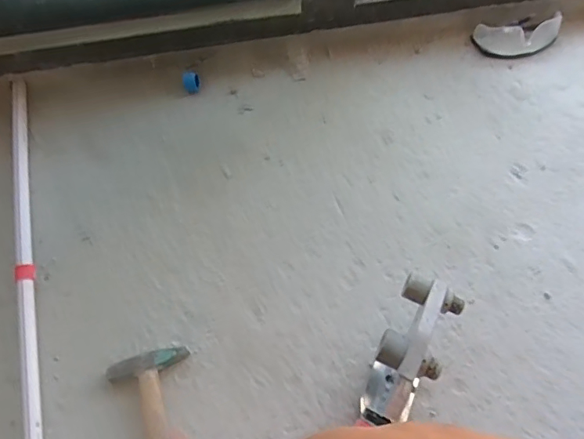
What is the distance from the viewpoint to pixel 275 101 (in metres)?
0.81

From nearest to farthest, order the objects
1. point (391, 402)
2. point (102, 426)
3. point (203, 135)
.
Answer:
point (391, 402) < point (102, 426) < point (203, 135)

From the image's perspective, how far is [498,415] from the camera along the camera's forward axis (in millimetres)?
615

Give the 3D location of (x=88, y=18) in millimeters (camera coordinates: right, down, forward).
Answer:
(-305, -300, 746)

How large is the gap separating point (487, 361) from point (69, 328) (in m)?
0.55

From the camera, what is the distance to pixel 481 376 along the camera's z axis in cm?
63.5

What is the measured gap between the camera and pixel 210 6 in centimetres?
76.5

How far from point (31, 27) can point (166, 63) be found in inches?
7.81

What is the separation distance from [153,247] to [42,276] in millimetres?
154

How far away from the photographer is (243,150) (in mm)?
772

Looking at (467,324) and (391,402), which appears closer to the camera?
(391,402)

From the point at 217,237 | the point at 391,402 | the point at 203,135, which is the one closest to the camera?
the point at 391,402

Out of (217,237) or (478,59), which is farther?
(478,59)

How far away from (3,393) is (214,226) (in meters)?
0.34

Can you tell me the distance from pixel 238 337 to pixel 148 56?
0.47 m

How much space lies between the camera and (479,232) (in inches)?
28.16

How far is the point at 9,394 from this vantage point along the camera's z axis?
626 mm

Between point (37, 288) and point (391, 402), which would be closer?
point (391, 402)

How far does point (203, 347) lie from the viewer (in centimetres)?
65.2

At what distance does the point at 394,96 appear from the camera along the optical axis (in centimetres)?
82.3

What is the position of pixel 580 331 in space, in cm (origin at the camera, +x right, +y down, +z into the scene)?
(38.4, 14.8, 66.4)

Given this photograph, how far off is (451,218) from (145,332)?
1.500ft

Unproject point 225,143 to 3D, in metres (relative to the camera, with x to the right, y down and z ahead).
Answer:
(-0.105, -0.118, 0.779)
